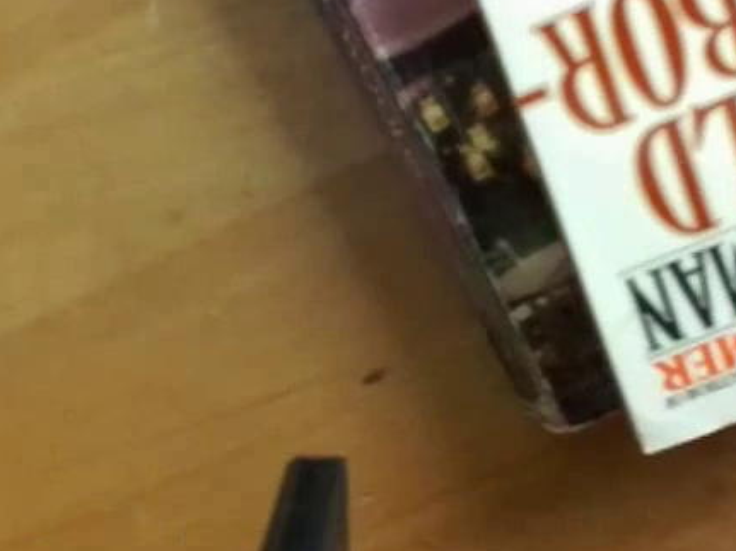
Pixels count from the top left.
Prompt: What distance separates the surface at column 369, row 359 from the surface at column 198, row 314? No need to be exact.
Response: roughly 4 centimeters

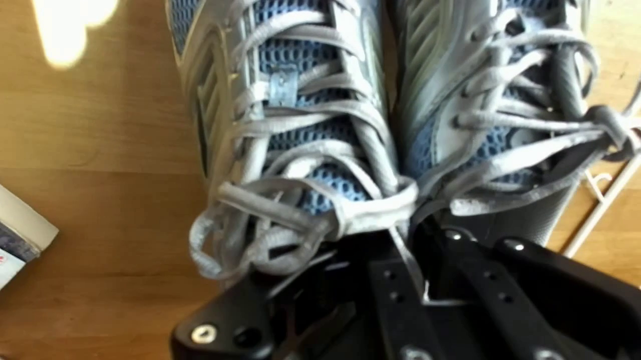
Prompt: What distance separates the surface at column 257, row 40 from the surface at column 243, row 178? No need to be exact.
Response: roughly 5 centimeters

